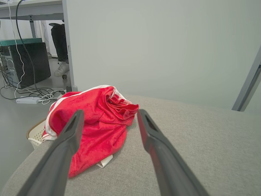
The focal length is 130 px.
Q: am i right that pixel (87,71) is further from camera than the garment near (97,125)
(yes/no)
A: yes
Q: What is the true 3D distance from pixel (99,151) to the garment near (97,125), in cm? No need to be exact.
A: 5
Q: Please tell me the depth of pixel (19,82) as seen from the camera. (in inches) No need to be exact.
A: 51
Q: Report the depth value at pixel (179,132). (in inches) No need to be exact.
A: 13
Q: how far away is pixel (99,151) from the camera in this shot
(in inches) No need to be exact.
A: 9
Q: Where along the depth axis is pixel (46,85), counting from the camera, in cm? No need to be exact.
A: 152
